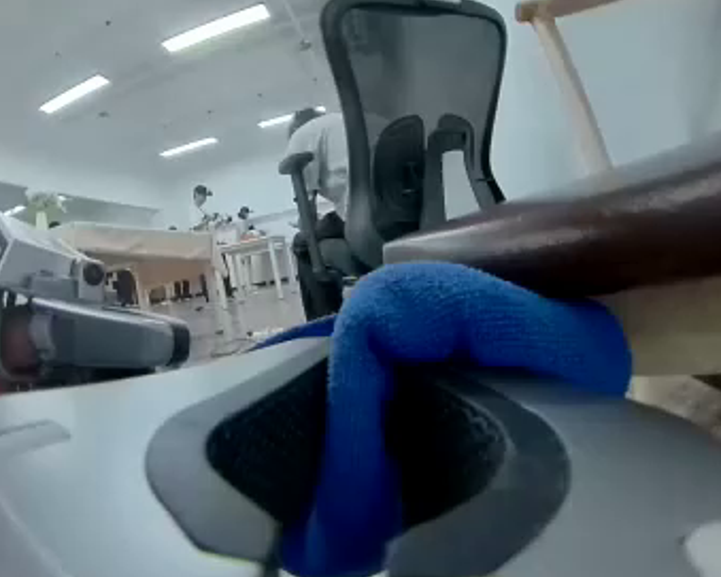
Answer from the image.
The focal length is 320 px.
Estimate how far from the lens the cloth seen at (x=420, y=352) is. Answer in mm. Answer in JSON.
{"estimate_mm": 86}
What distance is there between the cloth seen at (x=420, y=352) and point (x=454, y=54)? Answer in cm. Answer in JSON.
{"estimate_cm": 79.2}
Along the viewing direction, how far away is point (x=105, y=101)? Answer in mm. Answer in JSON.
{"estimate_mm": 3584}
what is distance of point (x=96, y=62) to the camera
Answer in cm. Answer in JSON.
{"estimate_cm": 282.3}
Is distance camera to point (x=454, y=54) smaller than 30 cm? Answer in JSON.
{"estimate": false}
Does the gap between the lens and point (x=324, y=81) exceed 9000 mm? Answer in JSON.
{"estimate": false}
